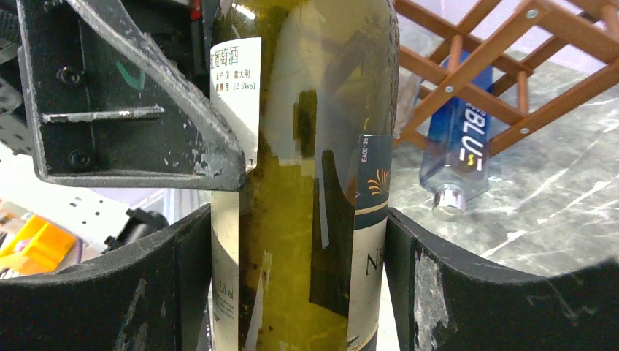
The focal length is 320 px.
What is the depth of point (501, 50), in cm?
31.1
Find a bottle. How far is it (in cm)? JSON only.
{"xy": [456, 153], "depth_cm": 36.7}
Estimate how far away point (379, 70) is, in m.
0.107
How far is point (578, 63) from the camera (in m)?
0.508
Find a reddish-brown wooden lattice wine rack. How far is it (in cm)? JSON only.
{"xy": [572, 29], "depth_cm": 28.3}
